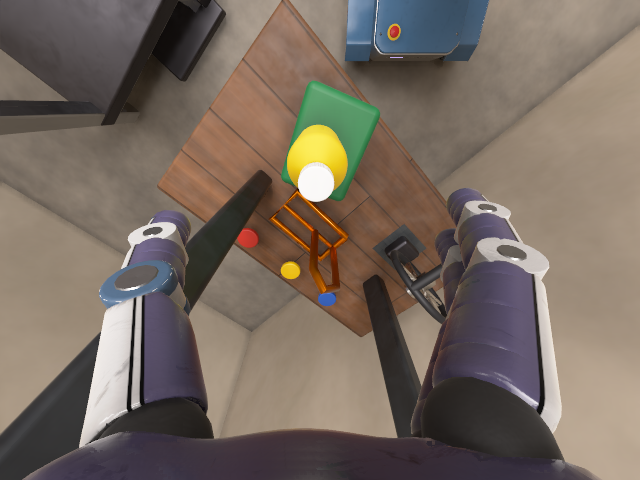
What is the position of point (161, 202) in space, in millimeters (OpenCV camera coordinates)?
(-984, -233, 1487)

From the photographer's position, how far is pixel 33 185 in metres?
1.437

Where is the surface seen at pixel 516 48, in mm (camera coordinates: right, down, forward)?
(910, -887, 1109)

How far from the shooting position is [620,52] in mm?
1043

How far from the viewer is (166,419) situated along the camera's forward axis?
0.045 meters

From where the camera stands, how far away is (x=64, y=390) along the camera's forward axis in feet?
0.426

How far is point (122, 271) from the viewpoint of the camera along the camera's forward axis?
3.13 inches

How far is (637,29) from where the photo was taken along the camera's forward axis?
1.056 meters

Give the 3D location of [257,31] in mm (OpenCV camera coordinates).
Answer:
(-283, -943, 1084)

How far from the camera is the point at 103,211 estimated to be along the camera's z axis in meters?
1.518

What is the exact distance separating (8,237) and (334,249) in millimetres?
1827

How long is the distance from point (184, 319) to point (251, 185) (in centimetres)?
43.1

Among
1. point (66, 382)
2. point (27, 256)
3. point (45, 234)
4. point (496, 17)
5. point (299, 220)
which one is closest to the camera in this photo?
point (66, 382)

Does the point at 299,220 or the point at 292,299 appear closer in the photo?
the point at 299,220

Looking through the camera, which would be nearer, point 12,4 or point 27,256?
point 12,4

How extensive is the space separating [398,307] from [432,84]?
110.1cm

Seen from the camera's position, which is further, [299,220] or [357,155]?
[299,220]

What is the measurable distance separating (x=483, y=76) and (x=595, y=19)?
473mm

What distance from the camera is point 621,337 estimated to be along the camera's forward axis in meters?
0.525

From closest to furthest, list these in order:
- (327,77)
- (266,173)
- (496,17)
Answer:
(327,77)
(266,173)
(496,17)

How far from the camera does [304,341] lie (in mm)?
1395

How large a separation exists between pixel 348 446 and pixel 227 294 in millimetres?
1997

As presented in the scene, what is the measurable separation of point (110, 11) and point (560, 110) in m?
1.854
